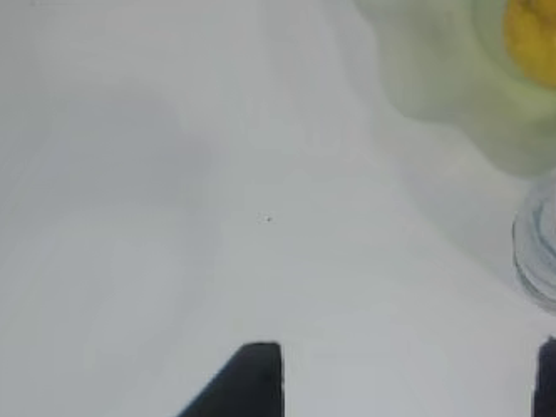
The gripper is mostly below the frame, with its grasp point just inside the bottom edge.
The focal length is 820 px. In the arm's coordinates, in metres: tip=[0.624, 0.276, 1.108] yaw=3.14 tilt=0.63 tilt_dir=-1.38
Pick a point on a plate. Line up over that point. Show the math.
Plate: pixel (422, 61)
Going straight down, the gripper lands at: (481, 396)
Offset right in the image ≈ -0.028 m
Offset up in the image ≈ 0.180 m
Image right, in the arm's axes = (cos(yaw), sin(yaw)) = (cos(3.14), sin(3.14)) = (-1.000, 0.002)
Image up, in the arm's axes = (-sin(yaw), cos(yaw)) = (-0.002, -1.000)
Move = offset right × image right + offset up × image up = -0.028 × (-1.000, 0.002) + 0.180 × (-0.002, -1.000) = (0.028, -0.180) m
New position = tip + move = (0.624, 0.276) + (0.028, -0.180) = (0.652, 0.096) m
Length of the move = √(0.028² + (-0.180)²) = 0.182 m
Lined up before the move (within 0.02 m)? 0.182 ≥ 0.02, so no
